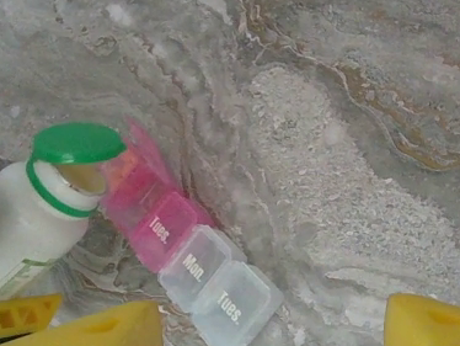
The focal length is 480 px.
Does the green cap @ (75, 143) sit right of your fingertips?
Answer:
nope
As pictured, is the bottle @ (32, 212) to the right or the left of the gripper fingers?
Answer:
left
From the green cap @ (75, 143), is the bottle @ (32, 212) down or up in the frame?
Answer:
down
